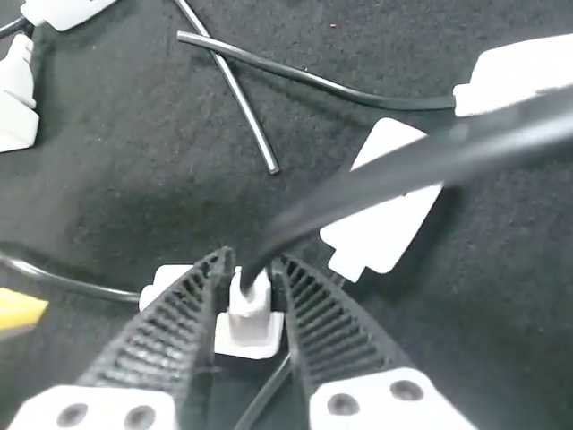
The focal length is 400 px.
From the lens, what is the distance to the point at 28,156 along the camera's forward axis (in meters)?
0.219

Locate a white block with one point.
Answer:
(384, 210)

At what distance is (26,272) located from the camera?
0.644 feet

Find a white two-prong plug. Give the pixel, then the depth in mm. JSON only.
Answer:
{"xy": [251, 322], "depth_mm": 119}

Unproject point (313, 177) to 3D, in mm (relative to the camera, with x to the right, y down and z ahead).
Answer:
(8, -16, 168)

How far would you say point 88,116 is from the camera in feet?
0.702

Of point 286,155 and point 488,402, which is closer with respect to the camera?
point 488,402

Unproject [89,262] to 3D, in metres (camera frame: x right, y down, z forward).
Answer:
(-0.095, 0.022, 0.187)

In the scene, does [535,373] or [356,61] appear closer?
[535,373]

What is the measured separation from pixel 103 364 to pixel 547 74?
0.515 ft

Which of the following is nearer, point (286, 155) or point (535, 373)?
point (535, 373)

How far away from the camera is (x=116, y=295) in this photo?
17.8 cm

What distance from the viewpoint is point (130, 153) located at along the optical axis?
199 mm

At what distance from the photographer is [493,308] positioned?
13.6cm

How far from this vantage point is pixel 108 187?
19.7 centimetres

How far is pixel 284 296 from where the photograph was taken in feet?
0.369

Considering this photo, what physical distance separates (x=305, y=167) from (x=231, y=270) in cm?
6.4

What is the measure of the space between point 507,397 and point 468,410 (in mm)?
13

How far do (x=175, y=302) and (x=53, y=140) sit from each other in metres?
0.164
